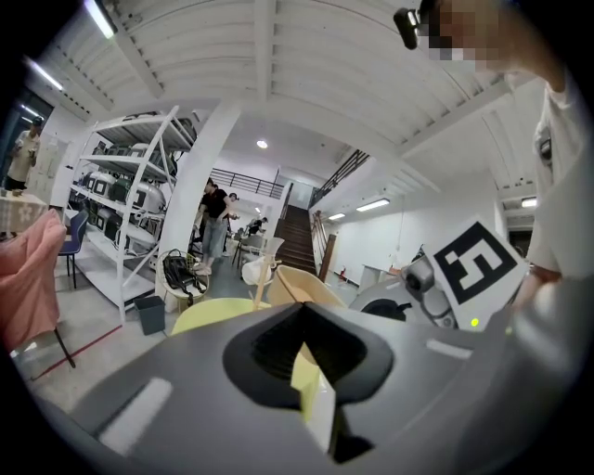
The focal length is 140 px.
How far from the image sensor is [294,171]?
253.63 inches

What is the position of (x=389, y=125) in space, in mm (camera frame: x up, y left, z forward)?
(1357, -1109, 1275)

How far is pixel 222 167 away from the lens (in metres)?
6.033

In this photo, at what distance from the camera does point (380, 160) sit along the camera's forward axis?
1685mm

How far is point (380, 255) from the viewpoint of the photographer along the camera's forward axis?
304.3cm

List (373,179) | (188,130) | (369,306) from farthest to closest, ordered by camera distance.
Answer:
(373,179) → (188,130) → (369,306)

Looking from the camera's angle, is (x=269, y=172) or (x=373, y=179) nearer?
(x=373, y=179)

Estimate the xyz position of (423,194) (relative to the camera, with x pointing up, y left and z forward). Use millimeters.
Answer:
(822, -2448, 2157)

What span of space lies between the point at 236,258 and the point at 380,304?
3.297m

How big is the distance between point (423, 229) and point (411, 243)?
356 millimetres

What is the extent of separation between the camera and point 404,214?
2604 mm

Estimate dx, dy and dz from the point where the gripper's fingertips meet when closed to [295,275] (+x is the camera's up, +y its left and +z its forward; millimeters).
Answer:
(-24, 14, 163)

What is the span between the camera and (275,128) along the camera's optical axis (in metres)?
4.674

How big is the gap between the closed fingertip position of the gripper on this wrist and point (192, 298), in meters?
1.270

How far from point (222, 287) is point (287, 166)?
20.351ft

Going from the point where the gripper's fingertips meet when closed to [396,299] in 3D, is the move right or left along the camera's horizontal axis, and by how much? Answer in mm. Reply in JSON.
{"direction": "right", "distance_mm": 95}

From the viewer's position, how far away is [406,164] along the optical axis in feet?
5.131

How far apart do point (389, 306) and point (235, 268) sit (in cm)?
278.5

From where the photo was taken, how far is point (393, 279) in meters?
0.146

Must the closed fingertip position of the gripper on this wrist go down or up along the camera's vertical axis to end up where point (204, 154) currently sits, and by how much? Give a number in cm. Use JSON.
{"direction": "up", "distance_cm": 88.8}

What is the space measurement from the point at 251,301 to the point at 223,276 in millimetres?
1596

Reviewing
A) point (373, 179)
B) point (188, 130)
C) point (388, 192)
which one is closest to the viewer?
point (188, 130)

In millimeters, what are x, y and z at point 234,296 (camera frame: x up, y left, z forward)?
(-732, 780, 1538)

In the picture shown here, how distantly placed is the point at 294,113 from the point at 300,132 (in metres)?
4.246

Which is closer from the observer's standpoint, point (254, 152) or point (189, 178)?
point (189, 178)

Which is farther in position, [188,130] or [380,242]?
[380,242]

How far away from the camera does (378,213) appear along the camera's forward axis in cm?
349.9
